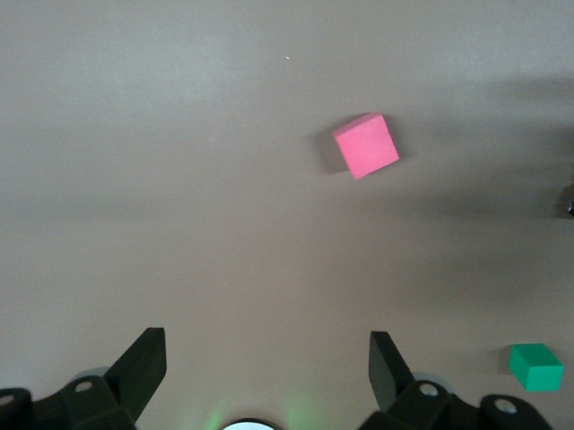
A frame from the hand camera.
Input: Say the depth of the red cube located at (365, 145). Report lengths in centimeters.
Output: 42.1
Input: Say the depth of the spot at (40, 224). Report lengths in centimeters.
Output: 54.5
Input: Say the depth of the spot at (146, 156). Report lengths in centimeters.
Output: 49.9
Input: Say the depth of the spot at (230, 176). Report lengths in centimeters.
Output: 50.3
